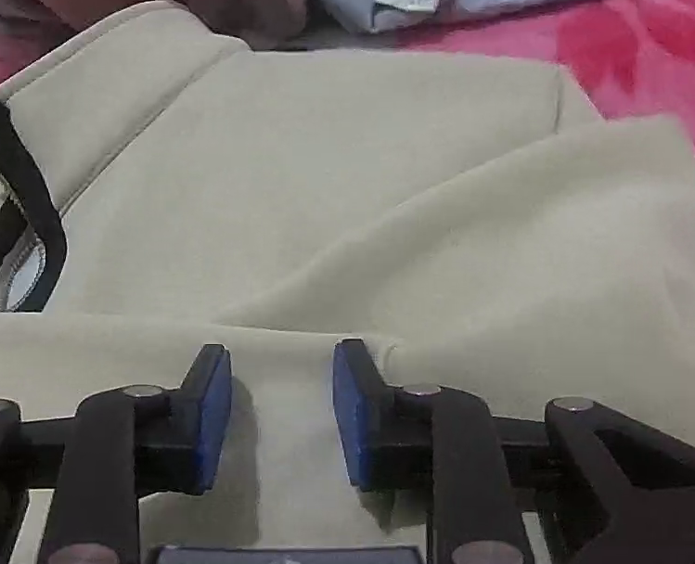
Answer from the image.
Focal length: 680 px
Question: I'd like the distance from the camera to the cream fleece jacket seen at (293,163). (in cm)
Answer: 18.1

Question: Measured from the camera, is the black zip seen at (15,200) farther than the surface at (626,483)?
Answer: Yes

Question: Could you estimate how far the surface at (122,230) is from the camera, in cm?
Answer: 18.5

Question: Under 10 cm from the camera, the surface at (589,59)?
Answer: No

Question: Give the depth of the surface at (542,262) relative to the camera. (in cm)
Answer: 13.2

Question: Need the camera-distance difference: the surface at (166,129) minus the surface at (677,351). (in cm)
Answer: 10.9

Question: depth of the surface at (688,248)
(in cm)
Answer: 12.5

